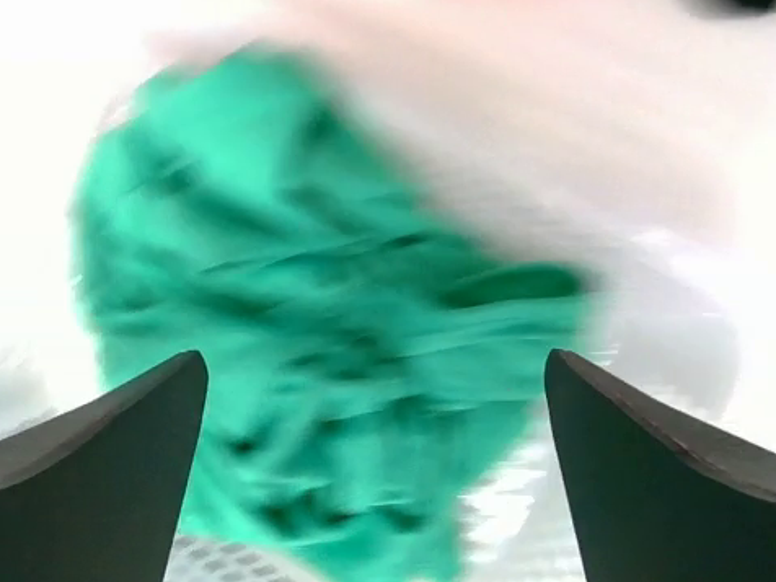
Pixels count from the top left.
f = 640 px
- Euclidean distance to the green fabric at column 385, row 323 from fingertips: 0.137 metres
